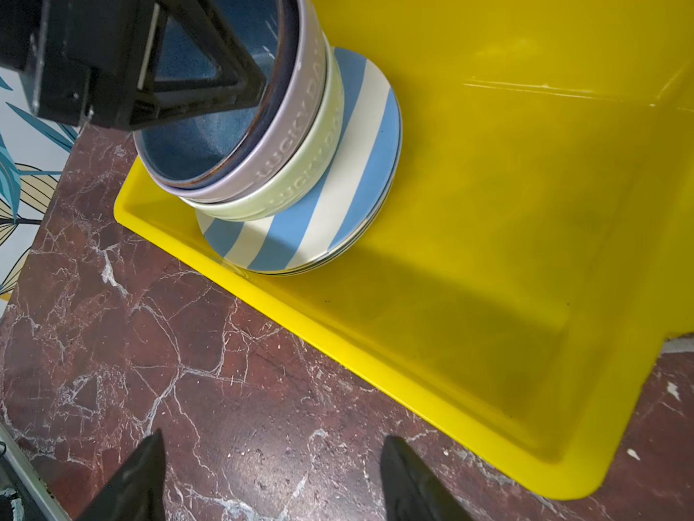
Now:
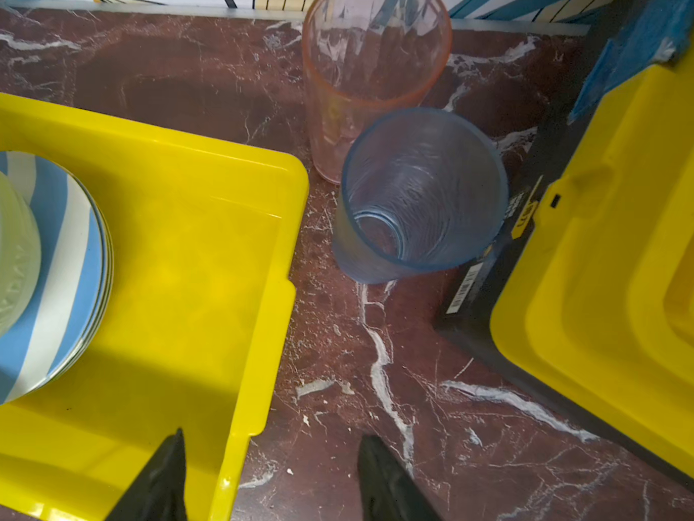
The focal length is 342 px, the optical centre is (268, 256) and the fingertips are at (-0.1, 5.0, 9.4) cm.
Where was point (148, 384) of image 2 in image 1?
[418, 292]
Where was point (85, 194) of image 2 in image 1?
[384, 76]
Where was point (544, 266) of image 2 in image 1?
out of view
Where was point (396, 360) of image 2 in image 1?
out of view
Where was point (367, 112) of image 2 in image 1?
out of view
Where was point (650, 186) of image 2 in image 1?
out of view
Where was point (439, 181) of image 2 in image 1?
out of view
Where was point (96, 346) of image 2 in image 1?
[362, 244]
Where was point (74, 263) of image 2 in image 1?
[363, 146]
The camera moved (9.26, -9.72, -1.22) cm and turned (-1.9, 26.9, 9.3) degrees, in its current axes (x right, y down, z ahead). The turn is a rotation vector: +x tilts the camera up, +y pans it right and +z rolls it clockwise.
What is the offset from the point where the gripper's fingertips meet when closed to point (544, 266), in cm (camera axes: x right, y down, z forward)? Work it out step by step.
In image 1: out of view, so can't triangulate
Estimated depth: about 15.3 cm
Right of the camera = (x - centre x) * depth / focal length = (544 - 268) * 15.3 / 342 = 12.3 cm
Down from the camera = (y - centre y) * depth / focal length = (266 - 256) * 15.3 / 342 = 0.4 cm
From the fingertips = (right, down, depth) - fingertips = (12.3, 0.4, 15.3) - (-0.1, 5.0, 9.4) = (12.4, -4.6, 5.9) cm
If I closed now, would that point be between the fingertips? no
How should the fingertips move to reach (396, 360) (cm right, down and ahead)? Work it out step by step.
In image 1: out of view, so can't triangulate
Estimated depth: about 29.4 cm
Right of the camera: about 11.0 cm
Down from the camera: about 8.4 cm
From the fingertips = (right, down, depth) - fingertips = (11.0, 8.4, 29.4) - (-0.1, 5.0, 9.4) = (11.1, 3.4, 20.0) cm
If I closed now, would that point be between the fingertips? no
